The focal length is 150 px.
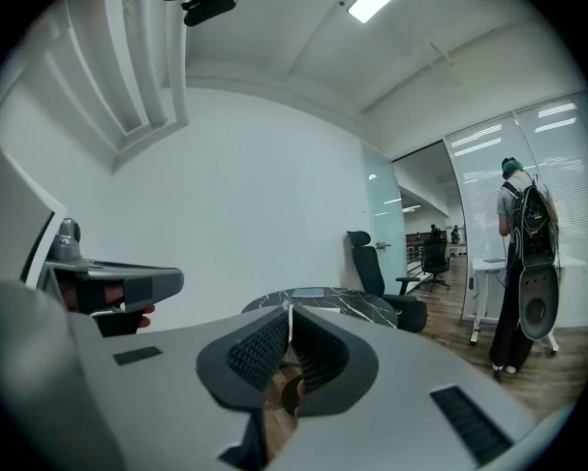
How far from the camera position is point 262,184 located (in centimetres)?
108.1

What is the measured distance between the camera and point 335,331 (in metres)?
0.067

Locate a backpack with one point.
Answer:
[537,237]

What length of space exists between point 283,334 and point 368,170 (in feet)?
6.997

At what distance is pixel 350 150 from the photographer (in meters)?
1.634

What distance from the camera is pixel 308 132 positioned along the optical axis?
135.3cm

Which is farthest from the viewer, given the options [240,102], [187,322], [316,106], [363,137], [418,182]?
[418,182]

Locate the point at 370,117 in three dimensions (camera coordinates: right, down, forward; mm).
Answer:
(1472, -2241, 2148)

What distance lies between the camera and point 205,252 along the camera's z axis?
2.820 feet

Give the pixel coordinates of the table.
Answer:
(339, 299)

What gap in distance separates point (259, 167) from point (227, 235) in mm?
587

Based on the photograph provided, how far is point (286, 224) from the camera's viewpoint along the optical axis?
1.146 metres

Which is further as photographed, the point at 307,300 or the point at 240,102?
the point at 240,102

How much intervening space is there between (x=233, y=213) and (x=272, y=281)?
22.37 inches

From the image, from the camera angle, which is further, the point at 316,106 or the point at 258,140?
the point at 316,106

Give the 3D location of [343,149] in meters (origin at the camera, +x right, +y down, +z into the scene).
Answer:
(0.603, -1.038, 1.572)

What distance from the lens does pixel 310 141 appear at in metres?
1.350

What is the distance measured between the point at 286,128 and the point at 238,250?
1.219 m

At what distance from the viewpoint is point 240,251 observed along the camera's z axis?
3.174ft
